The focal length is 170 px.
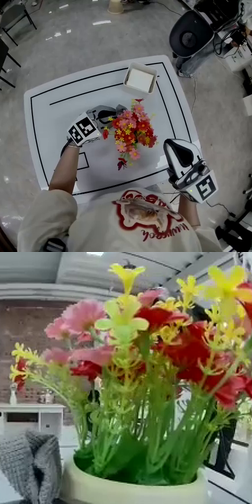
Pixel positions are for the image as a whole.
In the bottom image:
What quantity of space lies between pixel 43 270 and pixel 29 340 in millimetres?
1198

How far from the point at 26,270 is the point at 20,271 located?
100mm

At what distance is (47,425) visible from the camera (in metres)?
2.27

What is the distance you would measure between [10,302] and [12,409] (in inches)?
75.24

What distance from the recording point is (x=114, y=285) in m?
3.22

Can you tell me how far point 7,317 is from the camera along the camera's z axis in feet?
7.67

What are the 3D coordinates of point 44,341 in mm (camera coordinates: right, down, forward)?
(-1284, -663, 2639)

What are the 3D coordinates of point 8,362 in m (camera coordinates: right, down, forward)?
(-1.810, -0.330, 2.297)

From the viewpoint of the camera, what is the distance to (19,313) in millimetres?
2454

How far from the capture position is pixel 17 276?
2.35 meters

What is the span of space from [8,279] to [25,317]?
2.591 ft

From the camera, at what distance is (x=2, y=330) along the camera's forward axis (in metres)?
2.29

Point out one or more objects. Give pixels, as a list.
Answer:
- flower pot (137,494)
- grey knitted cloth (35,480)

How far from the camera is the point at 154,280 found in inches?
126.52

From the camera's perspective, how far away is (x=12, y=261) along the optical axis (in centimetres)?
202.1
